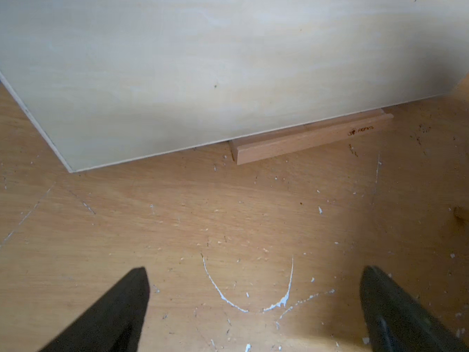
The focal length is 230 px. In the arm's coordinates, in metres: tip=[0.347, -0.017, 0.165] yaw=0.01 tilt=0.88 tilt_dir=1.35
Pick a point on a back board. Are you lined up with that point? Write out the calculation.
Back board: pixel (196, 43)
Spot straight below the gripper: (209, 261)
Gap right in the picture ≈ -0.030 m
Gap up in the picture ≈ 0.127 m
Picture right, in the arm's axes = (cos(yaw), sin(yaw)) = (cos(0.01), sin(0.01)) = (1.000, 0.010)
Picture up, in the arm's axes = (-sin(yaw), cos(yaw)) = (-0.010, 1.000)
Move = gap right × picture right + gap up × picture up = -0.030 × (1.000, 0.010) + 0.127 × (-0.010, 1.000) = (-0.031, 0.127) m
Goal = tip + move = (0.347, -0.017) + (-0.031, 0.127) = (0.316, 0.110) m
Distance to move = √((-0.031)² + 0.127²) = 0.131 m
Lined up (within 0.02 m)? 0.131 ≥ 0.02, so no
